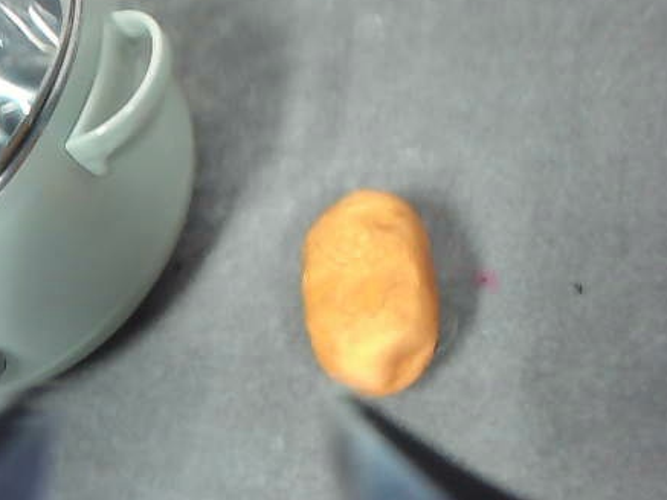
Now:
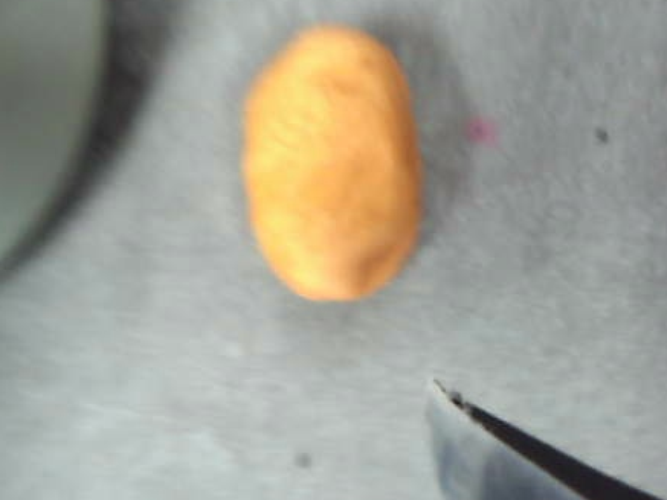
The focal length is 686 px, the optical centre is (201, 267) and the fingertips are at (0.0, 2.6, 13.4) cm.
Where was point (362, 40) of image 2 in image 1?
[396, 199]
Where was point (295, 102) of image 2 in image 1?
[345, 233]
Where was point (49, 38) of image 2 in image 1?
[157, 181]
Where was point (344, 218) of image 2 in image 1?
[380, 318]
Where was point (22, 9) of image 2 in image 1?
[142, 155]
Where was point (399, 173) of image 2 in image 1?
[423, 291]
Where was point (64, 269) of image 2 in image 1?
[133, 370]
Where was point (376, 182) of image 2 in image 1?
[405, 294]
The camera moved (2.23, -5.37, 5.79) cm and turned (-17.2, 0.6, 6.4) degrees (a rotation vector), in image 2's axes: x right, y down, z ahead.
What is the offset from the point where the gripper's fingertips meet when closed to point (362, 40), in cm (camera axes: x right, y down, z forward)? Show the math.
In image 1: (396, 199)
Lens distortion: small
Without the rotation = (396, 199) rotated by (17.2, -0.6, -6.4) degrees = (383, -45)
Disparity in y = -45 - 40 = -85 px
Pixels from centre = -45 - 267 = -312 px
Depth = (focal length * move down - pixels from centre * move ahead) / disparity = (686 * (-5.37) - (-312) * 5.79) / (-85) = (-3683.82 - (-1806.48)) / (-85) = -1877.34 / (-85) = 22.1 cm
Right of the camera = (x - centre x) * depth / focal length = (362 - 201) * 22.1 / 686 = 5.2 cm
Down from the camera = (y - centre y) * depth / focal length = (40 - 267) * 22.1 / 686 = -7.3 cm
From the fingertips = (right, down, depth) - fingertips = (5.2, -7.3, 22.1) - (0.0, 2.6, 13.4) = (5.2, -9.9, 8.7) cm
Would the fingertips close on that exact spot? no
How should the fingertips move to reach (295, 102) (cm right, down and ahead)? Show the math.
In image 1: (345, 233)
Lens distortion: small
Without the rotation = (345, 233) rotated by (17.2, -0.6, -6.4) degrees = (330, 0)
Disparity in y = 0 - 102 = -102 px
Pixels from centre = 0 - 267 = -267 px
Depth = (focal length * move down - pixels from centre * move ahead) / disparity = (686 * (-5.37) - (-267) * 5.79) / (-102) = (-3683.82 - (-1545.93)) / (-102) = -2137.89 / (-102) = 21.0 cm
Right of the camera = (x - centre x) * depth / focal length = (295 - 201) * 21.0 / 686 = 2.9 cm
Down from the camera = (y - centre y) * depth / focal length = (102 - 267) * 21.0 / 686 = -5.1 cm
From the fingertips = (right, down, depth) - fingertips = (2.9, -5.1, 21.0) - (0.0, 2.6, 13.4) = (2.9, -7.7, 7.6) cm
Would the fingertips close on that exact spot? no
